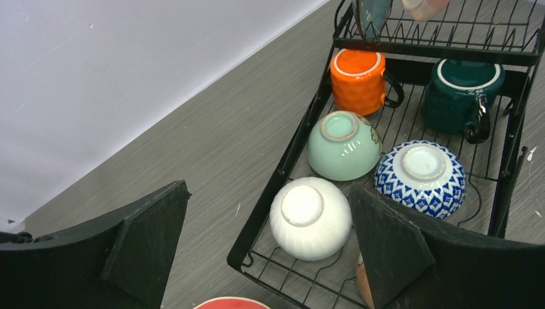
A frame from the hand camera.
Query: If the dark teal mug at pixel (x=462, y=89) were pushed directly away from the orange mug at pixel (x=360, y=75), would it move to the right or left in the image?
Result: right
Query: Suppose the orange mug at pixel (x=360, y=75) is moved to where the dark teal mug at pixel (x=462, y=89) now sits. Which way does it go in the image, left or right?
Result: right
